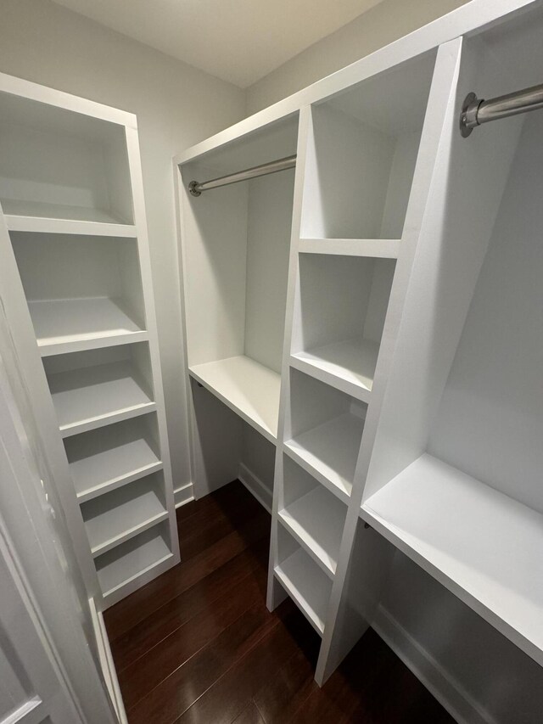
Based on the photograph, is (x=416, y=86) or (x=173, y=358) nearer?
(x=416, y=86)

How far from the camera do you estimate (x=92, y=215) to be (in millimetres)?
1127

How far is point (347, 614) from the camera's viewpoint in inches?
42.6

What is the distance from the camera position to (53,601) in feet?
1.72

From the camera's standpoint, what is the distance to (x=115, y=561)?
58.7 inches

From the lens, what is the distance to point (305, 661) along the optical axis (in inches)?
48.8

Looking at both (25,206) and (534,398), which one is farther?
(25,206)

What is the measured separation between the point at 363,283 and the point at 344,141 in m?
0.43

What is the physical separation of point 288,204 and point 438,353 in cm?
93

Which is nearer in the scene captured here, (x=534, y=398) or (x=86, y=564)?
(x=534, y=398)

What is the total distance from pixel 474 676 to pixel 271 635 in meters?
0.79

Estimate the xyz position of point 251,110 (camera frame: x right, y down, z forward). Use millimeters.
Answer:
(-97, -1218, 1403)

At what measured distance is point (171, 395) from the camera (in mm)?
1681

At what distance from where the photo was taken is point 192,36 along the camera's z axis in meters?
1.05

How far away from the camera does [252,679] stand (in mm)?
1183

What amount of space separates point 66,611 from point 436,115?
114cm

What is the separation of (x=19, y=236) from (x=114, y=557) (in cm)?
155

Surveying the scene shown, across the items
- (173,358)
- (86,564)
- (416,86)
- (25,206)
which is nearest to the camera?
(416,86)

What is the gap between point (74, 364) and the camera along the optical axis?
136cm

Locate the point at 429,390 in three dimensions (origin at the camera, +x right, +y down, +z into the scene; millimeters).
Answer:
(469, 83, 857)

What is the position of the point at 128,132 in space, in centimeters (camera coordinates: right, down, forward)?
(-46, -74, 93)

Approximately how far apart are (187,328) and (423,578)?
1.53 m

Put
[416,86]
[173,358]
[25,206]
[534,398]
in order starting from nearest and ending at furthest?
[416,86], [534,398], [25,206], [173,358]
